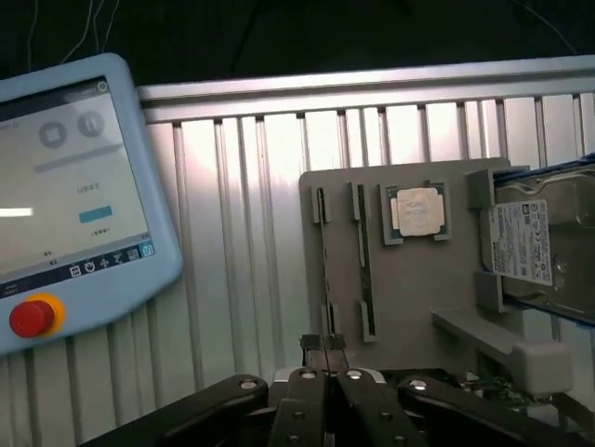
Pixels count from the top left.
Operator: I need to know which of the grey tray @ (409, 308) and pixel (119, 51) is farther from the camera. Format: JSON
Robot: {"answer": "pixel (119, 51)"}
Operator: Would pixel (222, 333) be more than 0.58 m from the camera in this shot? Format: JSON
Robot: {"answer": false}
